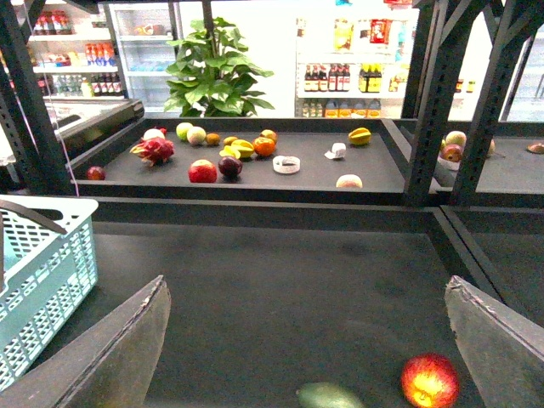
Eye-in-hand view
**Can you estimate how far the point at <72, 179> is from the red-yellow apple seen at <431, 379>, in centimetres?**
About 107.0 centimetres.

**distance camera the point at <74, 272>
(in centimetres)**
The camera is 64.0 centimetres from the point at <74, 272>.

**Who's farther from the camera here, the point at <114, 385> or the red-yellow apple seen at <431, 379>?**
I think the red-yellow apple seen at <431, 379>.

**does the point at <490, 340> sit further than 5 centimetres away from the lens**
Yes

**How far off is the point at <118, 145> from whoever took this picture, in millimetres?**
Approximately 1370 millimetres.

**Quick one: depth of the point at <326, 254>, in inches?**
32.2 inches or so.

